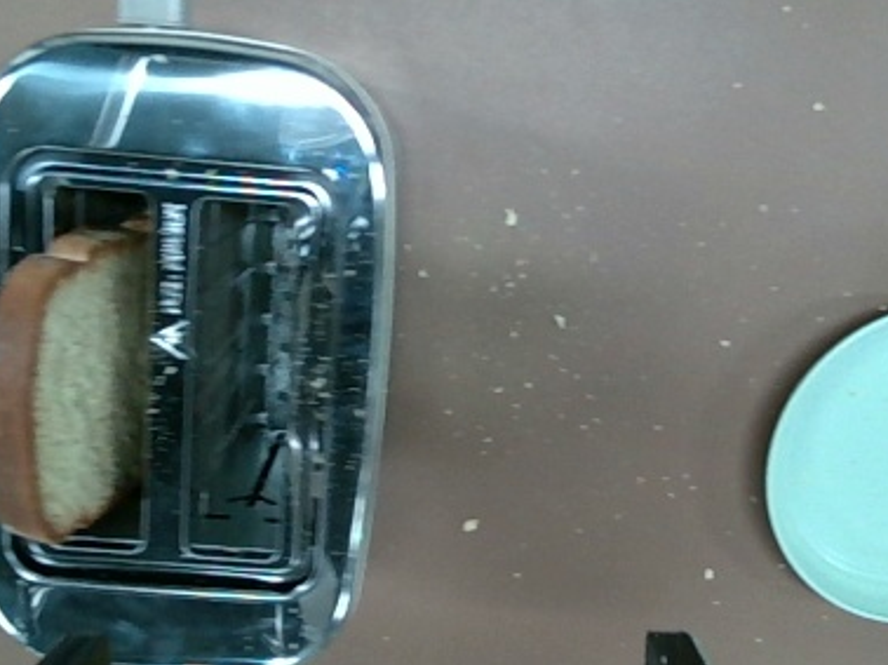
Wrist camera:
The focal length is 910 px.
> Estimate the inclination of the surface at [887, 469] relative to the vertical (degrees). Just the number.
90
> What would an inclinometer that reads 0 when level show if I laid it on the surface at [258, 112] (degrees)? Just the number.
2
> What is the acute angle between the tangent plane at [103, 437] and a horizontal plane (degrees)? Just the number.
79
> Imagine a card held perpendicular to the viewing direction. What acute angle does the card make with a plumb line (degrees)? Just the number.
77
